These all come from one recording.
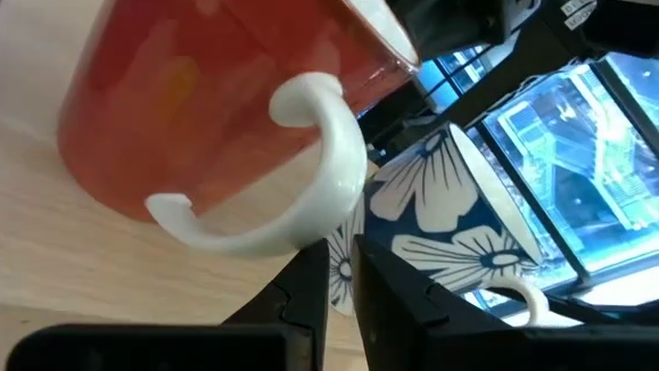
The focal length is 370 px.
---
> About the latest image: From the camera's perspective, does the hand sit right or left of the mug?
Right
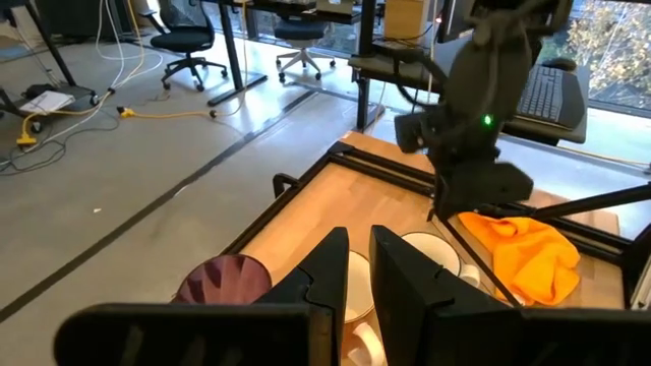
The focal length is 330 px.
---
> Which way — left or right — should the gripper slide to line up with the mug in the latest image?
Right
